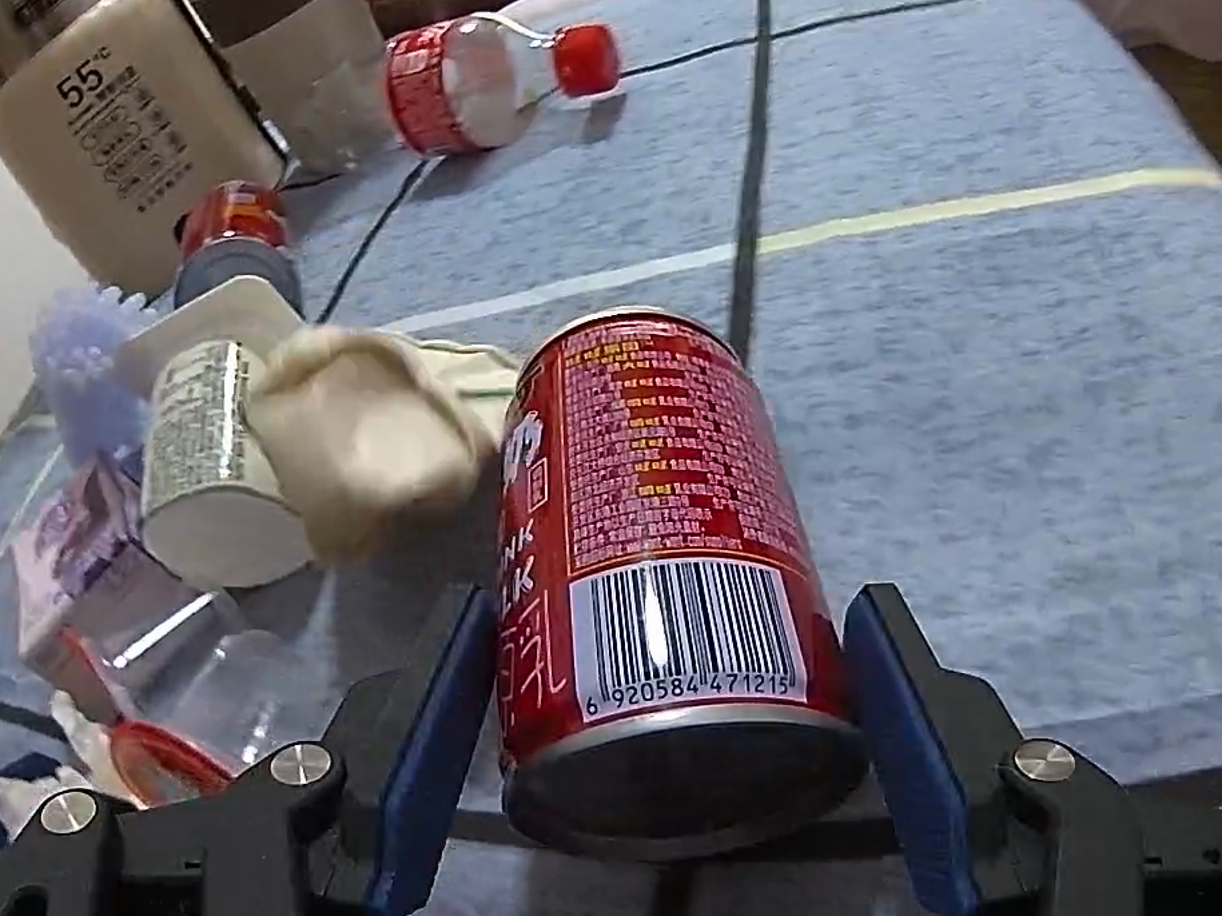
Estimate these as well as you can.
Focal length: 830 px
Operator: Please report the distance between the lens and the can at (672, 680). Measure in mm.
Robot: 91 mm
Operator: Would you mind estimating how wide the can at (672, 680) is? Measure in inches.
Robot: 1.7 in
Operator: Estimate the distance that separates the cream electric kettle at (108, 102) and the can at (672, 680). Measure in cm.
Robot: 41.6 cm
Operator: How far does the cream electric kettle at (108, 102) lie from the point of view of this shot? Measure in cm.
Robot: 33.1 cm
